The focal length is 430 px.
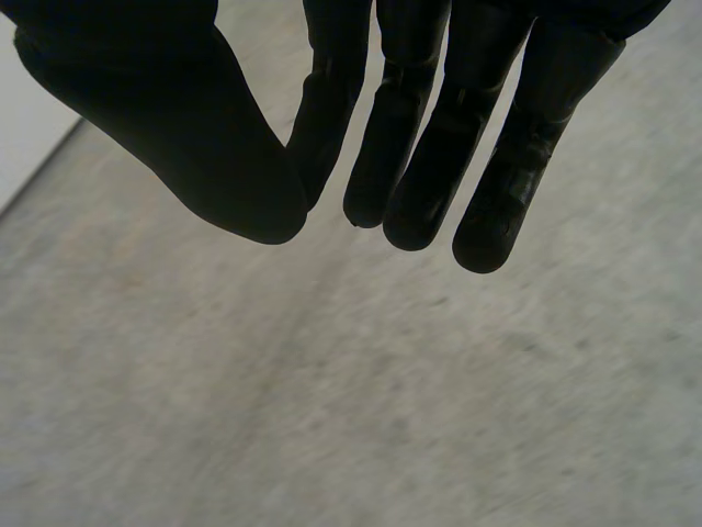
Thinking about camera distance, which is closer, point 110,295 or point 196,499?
point 196,499

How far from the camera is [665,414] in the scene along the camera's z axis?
1.636 ft

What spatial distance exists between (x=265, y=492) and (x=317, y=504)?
67mm

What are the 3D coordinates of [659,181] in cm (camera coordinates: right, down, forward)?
(44.1, -11.0, 60.4)

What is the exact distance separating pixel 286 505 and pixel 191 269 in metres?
0.357

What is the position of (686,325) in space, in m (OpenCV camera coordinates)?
(0.421, 0.081, 0.531)

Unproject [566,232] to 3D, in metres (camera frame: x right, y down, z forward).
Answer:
(0.304, -0.038, 0.597)

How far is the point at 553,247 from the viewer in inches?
23.28

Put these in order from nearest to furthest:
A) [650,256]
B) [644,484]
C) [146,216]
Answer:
[644,484]
[650,256]
[146,216]

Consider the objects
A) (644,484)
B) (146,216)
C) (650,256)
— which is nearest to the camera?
(644,484)

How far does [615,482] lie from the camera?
1.579 feet

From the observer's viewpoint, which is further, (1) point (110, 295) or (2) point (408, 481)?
(1) point (110, 295)

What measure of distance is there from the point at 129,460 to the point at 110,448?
0.035 metres

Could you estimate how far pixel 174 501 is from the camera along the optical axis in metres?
0.542

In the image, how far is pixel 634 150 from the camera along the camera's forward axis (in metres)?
0.627

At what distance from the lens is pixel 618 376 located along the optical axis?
1.709 ft

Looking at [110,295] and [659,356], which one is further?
[110,295]

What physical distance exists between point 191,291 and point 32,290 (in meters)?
0.278

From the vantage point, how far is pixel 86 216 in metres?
0.729

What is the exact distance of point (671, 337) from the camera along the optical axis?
52.8 cm

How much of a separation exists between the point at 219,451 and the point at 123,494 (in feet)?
0.449

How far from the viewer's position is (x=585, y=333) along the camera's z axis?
545 mm

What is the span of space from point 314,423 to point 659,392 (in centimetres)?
41.9
